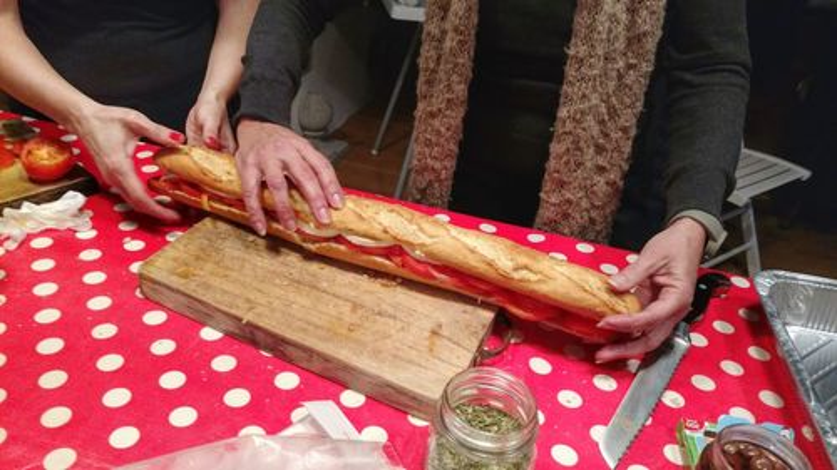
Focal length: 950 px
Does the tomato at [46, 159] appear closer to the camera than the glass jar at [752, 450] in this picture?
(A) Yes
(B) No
(B)

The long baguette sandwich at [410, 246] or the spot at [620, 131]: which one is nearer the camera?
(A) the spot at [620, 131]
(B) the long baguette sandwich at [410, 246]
(B)

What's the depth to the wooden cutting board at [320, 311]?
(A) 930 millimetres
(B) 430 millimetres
(A)

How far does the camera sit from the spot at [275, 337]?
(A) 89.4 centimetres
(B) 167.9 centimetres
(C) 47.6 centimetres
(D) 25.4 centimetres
(A)

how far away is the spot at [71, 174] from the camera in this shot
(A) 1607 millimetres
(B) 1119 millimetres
(B)

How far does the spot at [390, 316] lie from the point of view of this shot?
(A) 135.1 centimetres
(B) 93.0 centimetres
(B)

